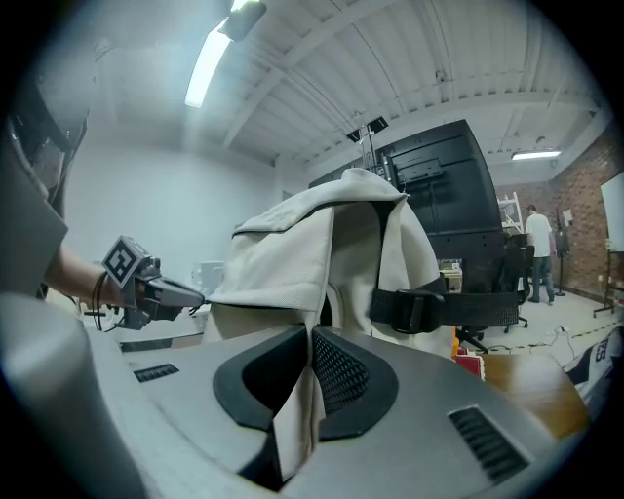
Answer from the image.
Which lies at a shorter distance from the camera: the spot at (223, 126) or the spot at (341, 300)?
The spot at (341, 300)
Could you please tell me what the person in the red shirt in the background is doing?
The shirt of the person in the background is actually white, and they are standing with their back to the camera.
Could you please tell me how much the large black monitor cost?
The photo can't show that.
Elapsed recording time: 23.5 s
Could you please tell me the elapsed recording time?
23.5 s
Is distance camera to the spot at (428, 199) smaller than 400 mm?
No
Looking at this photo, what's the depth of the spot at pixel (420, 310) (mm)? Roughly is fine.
89 mm
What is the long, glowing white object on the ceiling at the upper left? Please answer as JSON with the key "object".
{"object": "ceiling light"}
